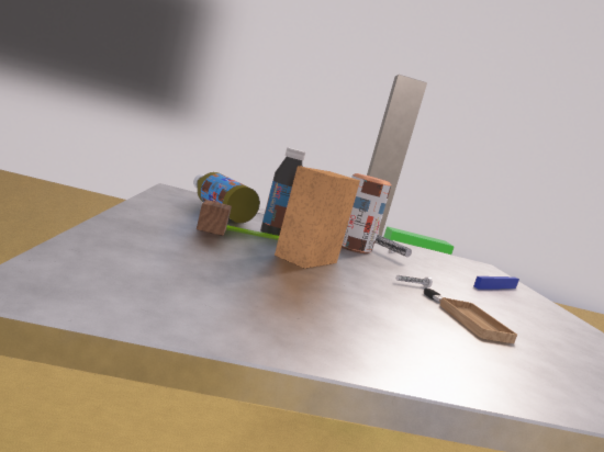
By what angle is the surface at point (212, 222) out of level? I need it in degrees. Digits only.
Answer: 90
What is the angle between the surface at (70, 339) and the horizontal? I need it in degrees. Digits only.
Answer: 90
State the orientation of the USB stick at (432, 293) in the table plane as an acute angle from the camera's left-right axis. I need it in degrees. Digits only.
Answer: 66
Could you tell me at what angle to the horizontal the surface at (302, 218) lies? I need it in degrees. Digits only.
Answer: 90
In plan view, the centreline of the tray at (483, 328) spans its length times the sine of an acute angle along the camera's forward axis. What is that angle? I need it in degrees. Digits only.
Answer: 77
